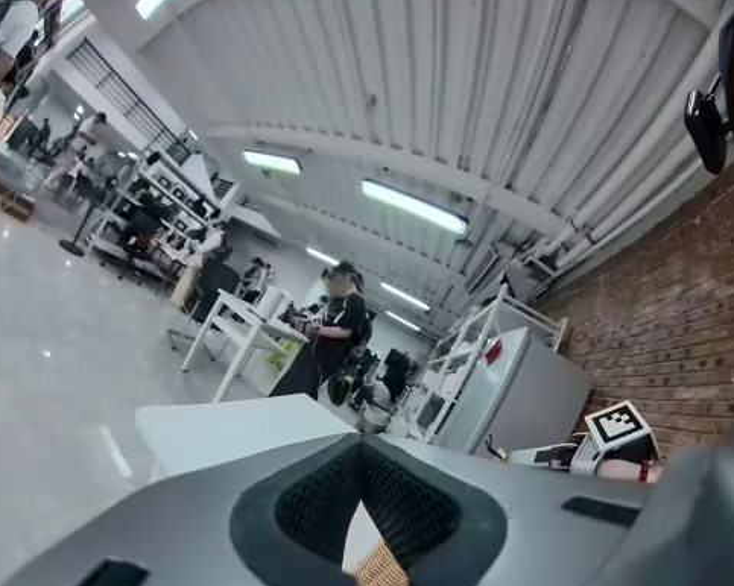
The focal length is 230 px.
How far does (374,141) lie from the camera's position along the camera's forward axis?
2.33 m

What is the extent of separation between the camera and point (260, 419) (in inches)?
17.00

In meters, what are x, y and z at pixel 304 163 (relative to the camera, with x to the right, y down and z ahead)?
(-0.928, -2.009, 3.257)

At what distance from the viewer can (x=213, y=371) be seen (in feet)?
6.38

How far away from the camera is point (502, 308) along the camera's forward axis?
1747 millimetres

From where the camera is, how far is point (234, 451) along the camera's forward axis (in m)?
0.29

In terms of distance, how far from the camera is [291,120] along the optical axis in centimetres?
253.4

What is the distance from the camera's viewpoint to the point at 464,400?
134.3 centimetres

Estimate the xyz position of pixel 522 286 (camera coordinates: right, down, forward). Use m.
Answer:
(1.826, -0.117, 2.448)

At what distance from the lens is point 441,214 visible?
2225 millimetres

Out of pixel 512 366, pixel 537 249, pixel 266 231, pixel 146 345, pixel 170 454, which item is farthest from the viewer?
pixel 266 231

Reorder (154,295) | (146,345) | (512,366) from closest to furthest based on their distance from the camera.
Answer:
(512,366) → (146,345) → (154,295)

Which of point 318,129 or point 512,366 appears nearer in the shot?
point 512,366

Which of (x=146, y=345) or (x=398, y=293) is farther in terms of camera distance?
(x=398, y=293)

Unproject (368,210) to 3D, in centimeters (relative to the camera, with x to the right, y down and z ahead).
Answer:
(2.9, -135.0, 367.1)

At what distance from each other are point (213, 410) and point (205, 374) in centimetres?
195.9

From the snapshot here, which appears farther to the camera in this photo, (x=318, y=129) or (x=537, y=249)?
(x=318, y=129)

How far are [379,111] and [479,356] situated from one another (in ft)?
7.70

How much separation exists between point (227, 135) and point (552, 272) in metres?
4.79

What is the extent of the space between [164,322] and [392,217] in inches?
134.48

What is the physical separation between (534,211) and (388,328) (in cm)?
362.9

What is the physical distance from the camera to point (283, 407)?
56.0cm

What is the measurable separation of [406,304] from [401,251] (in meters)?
1.27
